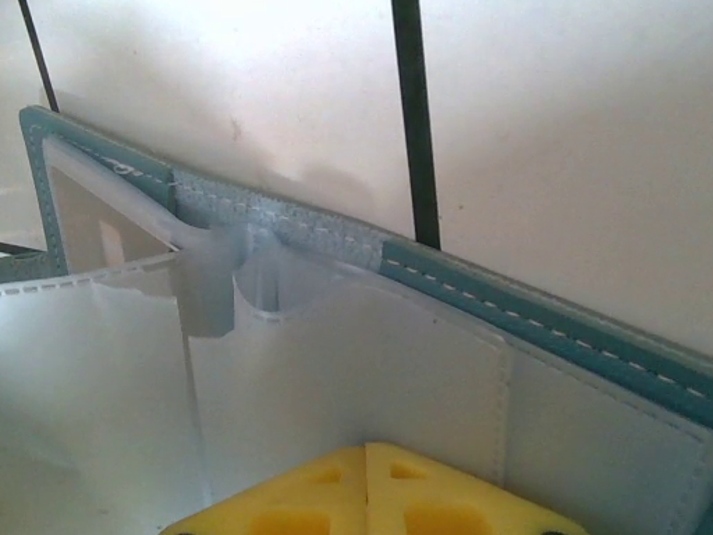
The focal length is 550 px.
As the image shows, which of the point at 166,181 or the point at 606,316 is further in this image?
the point at 166,181

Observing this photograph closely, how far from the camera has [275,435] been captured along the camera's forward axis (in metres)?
0.099

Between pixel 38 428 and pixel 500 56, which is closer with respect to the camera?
pixel 500 56

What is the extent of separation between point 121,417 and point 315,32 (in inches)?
2.93

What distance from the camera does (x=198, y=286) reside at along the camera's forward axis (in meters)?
0.093

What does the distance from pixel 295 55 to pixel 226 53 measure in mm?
15

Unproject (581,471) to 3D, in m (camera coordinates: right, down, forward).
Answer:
(0.028, 0.025, 0.067)

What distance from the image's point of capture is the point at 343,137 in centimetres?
7.9

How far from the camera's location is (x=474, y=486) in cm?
7.3

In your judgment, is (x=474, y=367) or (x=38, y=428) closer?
(x=474, y=367)

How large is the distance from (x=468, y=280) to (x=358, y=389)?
2.7 centimetres

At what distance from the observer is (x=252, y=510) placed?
0.226 ft

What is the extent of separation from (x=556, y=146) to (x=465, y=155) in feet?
0.036

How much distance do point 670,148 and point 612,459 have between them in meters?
0.036

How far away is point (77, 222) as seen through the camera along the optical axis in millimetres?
126

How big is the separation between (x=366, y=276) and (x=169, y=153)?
0.052 m

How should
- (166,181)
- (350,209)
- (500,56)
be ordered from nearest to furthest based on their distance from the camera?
(500,56)
(350,209)
(166,181)

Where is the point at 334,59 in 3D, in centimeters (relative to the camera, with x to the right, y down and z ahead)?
(-0.3, -2.8, 7.5)

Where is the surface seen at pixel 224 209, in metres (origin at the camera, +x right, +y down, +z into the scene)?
(-0.023, -0.010, 0.095)

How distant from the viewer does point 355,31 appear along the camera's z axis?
7.1 cm

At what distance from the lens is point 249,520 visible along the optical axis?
0.221 feet

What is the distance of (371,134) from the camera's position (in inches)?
2.96

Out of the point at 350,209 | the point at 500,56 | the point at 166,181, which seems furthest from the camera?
the point at 166,181
